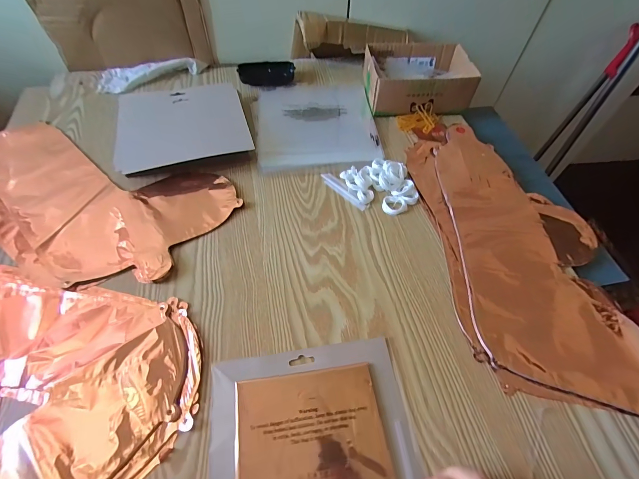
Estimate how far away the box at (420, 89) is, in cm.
60.6
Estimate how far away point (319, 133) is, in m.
0.582
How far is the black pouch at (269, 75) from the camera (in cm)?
64.7
